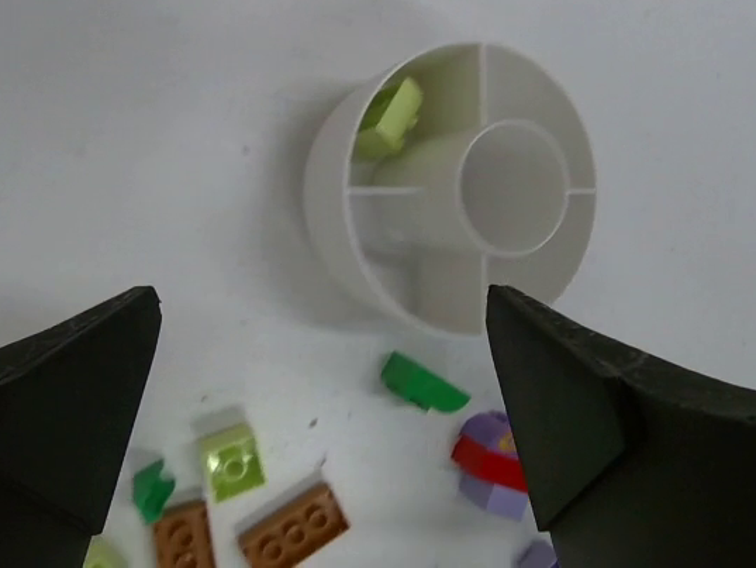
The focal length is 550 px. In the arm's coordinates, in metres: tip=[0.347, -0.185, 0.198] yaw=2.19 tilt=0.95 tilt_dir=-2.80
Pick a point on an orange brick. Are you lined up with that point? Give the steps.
Orange brick: at (182, 532)
Going straight down, the gripper lands at: (218, 270)
Gap right in the picture ≈ -0.023 m
Gap up in the picture ≈ -0.147 m
Picture right, in the arm's axes = (cos(yaw), sin(yaw)) = (cos(2.19), sin(2.19)) = (-0.580, 0.814)
Picture up, in the arm's axes = (-sin(yaw), cos(yaw)) = (-0.814, -0.580)
Move = gap right · picture right + gap up · picture up = -0.023 · (-0.580, 0.814) + (-0.147) · (-0.814, -0.580) = (0.133, 0.067) m
Target = tip + move = (0.347, -0.185) + (0.133, 0.067) = (0.480, -0.118) m
Distance to move = √(0.133² + 0.067²) = 0.149 m
Lined up (within 0.02 m)? 0.149 ≥ 0.02, so no
